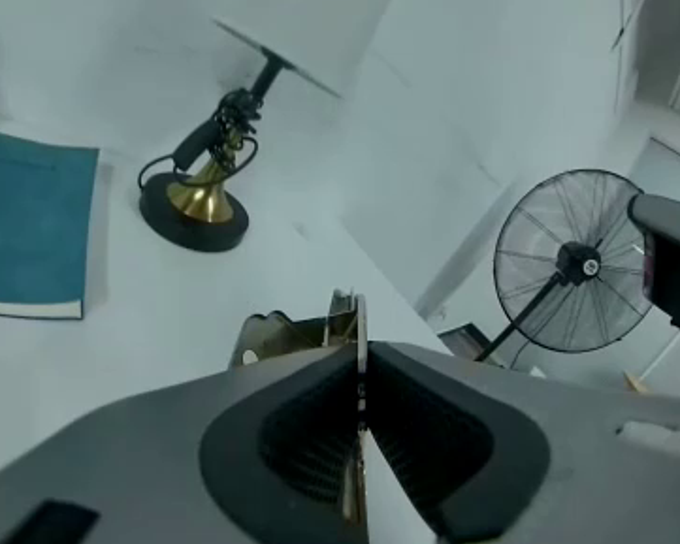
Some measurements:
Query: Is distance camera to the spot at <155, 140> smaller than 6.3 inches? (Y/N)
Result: N
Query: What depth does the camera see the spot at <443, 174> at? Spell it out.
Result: Twenty-eight inches
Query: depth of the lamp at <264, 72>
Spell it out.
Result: Nine inches
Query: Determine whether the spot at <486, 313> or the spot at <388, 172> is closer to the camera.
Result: The spot at <388, 172>
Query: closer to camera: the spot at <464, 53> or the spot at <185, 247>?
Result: The spot at <185, 247>
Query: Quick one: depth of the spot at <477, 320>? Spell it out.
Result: Seventy-two inches
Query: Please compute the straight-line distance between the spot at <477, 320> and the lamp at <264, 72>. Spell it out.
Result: Seventy-seven inches
